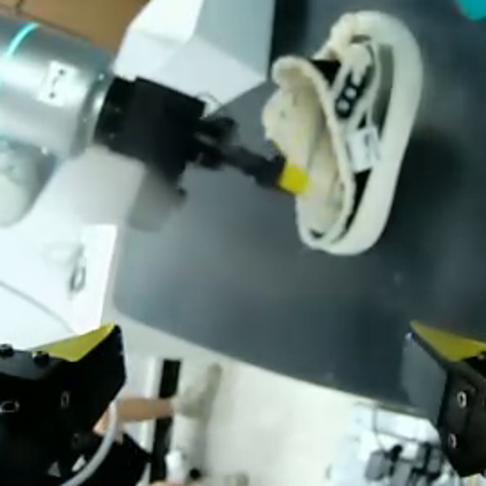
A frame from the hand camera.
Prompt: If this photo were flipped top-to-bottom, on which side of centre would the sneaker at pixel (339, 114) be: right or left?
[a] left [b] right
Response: [b]

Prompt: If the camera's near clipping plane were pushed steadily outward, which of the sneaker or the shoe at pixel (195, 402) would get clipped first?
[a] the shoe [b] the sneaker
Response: [b]

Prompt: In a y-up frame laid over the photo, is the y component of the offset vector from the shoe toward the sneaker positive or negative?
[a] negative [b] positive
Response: [b]

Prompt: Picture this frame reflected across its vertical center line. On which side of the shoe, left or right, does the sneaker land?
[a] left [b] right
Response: [a]

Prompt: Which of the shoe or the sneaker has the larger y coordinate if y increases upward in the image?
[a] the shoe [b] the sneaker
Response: [b]

